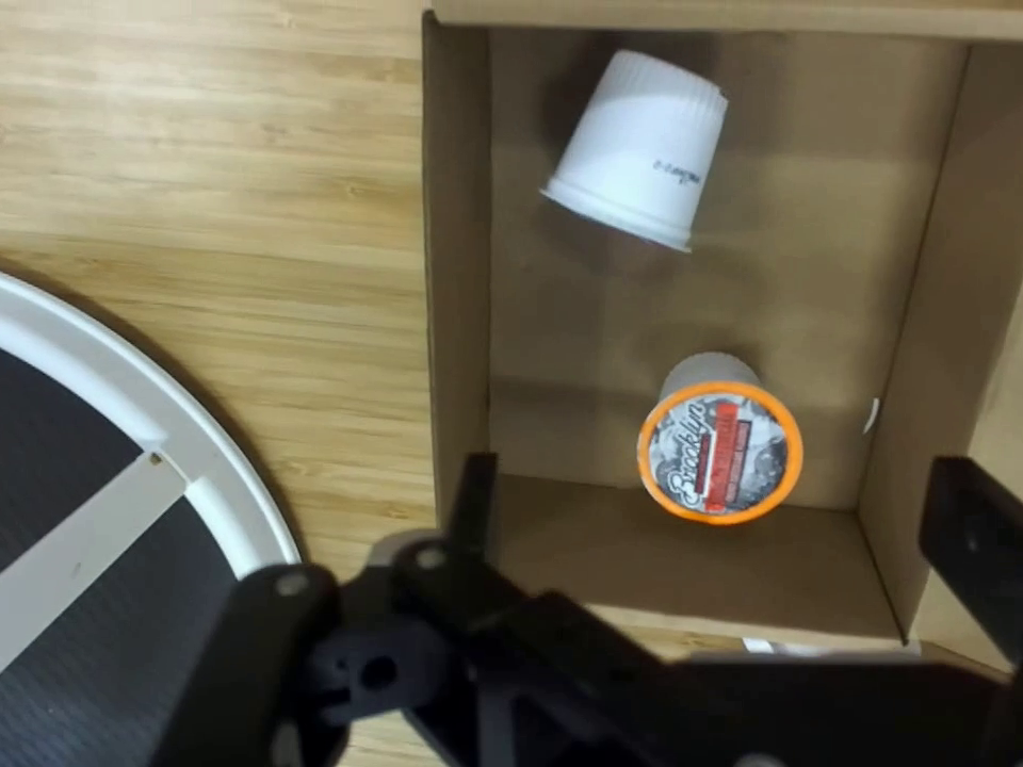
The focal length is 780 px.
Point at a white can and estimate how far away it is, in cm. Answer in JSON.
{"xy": [638, 154], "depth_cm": 20.8}
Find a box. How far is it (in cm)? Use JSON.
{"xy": [965, 321], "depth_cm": 21.3}
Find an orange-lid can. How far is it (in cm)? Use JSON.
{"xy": [720, 453], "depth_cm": 24.3}
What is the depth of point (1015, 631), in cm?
13.0
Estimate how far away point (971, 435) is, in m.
0.204
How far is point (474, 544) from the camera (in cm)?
12.5
